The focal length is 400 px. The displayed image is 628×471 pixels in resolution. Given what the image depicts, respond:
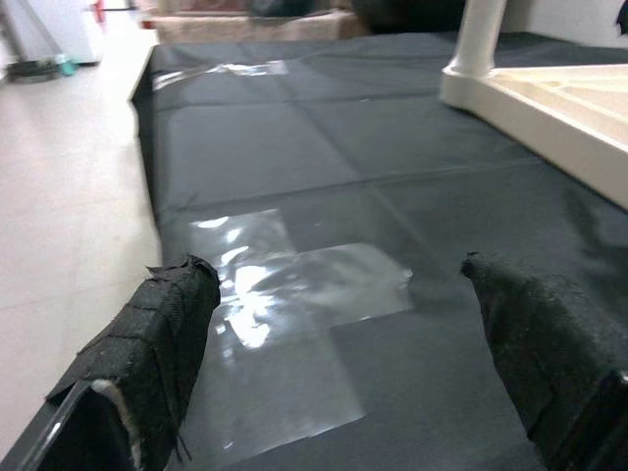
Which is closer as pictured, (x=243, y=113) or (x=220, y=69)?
(x=243, y=113)

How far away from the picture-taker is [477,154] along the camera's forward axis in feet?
1.130

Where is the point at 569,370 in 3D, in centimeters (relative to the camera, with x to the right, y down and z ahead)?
(4.2, 2.2, 6.6)

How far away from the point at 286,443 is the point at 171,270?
0.288ft

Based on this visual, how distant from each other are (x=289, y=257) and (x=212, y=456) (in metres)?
0.111

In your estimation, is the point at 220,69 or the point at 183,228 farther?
the point at 220,69

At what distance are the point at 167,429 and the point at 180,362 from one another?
1.2 centimetres

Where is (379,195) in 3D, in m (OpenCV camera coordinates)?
(0.045, -0.030, 0.284)

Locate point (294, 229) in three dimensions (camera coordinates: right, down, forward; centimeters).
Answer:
(-1.3, -0.5, 25.0)

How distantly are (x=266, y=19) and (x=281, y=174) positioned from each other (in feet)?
2.976

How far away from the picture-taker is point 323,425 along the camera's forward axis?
0.148 m

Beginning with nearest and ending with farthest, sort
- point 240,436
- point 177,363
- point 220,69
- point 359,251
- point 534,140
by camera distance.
point 177,363 < point 240,436 < point 359,251 < point 534,140 < point 220,69

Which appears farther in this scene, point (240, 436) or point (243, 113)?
point (243, 113)

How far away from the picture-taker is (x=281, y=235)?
0.799 ft

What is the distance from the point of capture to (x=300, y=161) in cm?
32.7

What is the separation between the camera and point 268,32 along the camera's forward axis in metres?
1.059

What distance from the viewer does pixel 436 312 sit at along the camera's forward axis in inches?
7.69

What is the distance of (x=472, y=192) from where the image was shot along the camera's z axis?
0.951ft

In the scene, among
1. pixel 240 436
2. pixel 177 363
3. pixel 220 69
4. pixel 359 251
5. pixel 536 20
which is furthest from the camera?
pixel 536 20

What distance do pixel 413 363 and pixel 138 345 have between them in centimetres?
13.3

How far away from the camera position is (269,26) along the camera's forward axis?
3.455 feet

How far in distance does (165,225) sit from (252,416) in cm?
14.6

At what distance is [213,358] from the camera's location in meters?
0.171
